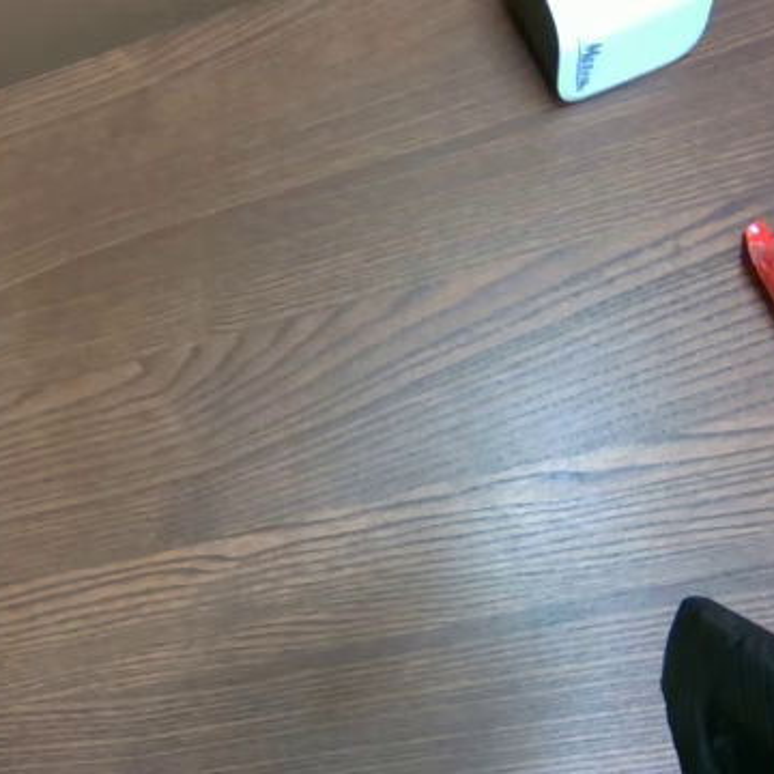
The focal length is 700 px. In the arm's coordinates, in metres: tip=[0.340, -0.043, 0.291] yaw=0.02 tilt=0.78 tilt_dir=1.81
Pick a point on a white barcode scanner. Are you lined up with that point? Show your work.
White barcode scanner: pixel (600, 41)
Where the gripper would land if lowered vertically: (403, 614)
Offset right in the image ≈ 0.126 m
Offset up in the image ≈ 0.307 m
Image right, in the arm's axes = (cos(yaw), sin(yaw)) = (cos(0.02), sin(0.02)) = (1.000, 0.020)
Image up, in the arm's axes = (-sin(yaw), cos(yaw)) = (-0.020, 1.000)
Move = offset right × image right + offset up × image up = 0.126 × (1.000, 0.020) + 0.307 × (-0.020, 1.000) = (0.120, 0.310) m
Target = tip + move = (0.340, -0.043) + (0.120, 0.310) = (0.460, 0.267) m
Distance to move = √(0.120² + 0.310²) = 0.332 m
Lined up (within 0.02 m)? 0.332 ≥ 0.02, so no
